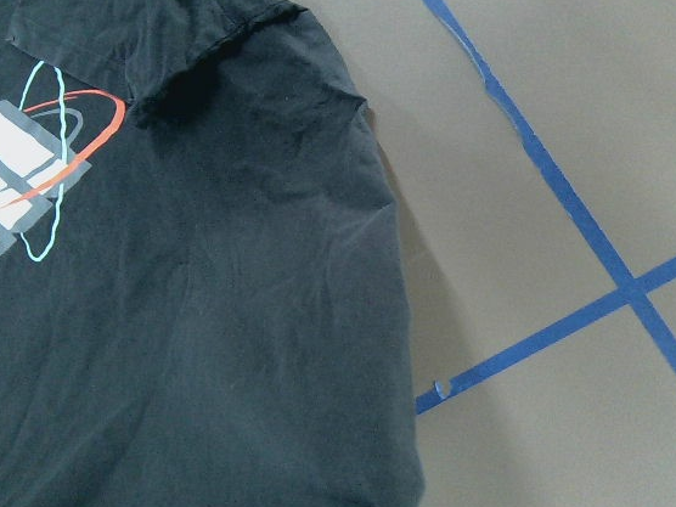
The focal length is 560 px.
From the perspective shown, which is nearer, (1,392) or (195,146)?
(195,146)

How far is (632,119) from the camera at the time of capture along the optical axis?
0.309 m

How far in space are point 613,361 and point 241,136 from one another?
0.899 ft

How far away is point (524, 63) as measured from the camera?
1.076ft

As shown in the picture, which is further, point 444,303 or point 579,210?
point 444,303

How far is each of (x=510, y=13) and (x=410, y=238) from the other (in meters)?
0.147

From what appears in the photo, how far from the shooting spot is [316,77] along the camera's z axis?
0.368 meters

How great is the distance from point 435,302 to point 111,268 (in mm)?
243

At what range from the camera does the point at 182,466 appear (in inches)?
14.38

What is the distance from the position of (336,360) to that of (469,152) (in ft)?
0.489

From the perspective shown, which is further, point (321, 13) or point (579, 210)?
point (321, 13)

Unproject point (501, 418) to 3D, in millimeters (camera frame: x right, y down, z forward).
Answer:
(99, 100, 343)

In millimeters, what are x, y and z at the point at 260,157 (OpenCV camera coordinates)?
(-53, -66, 385)

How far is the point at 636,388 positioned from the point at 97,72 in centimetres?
42.9

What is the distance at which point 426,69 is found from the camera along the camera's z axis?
349mm

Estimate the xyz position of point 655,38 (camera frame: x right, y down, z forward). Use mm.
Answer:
(174, -118, 302)

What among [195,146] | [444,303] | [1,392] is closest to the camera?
[444,303]

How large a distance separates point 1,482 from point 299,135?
344mm

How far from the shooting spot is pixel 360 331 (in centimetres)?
32.4

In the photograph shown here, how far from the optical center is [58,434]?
1.375ft

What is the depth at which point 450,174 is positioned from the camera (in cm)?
34.7

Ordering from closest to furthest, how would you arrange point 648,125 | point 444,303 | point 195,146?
point 648,125, point 444,303, point 195,146

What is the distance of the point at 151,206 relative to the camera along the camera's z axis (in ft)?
1.368
